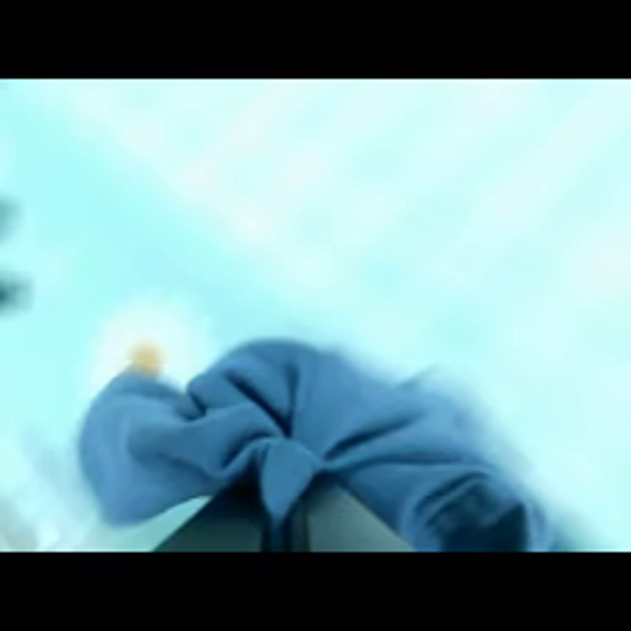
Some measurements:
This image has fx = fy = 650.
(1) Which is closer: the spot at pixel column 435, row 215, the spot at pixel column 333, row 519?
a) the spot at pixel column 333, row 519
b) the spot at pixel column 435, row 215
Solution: a
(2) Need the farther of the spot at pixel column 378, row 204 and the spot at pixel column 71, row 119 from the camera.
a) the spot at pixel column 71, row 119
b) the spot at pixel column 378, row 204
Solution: a
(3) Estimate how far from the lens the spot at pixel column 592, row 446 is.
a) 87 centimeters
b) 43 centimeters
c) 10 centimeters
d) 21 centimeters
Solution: b
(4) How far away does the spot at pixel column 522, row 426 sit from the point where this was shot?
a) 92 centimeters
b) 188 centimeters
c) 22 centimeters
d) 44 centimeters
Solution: d
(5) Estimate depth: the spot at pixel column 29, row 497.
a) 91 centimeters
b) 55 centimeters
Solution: b
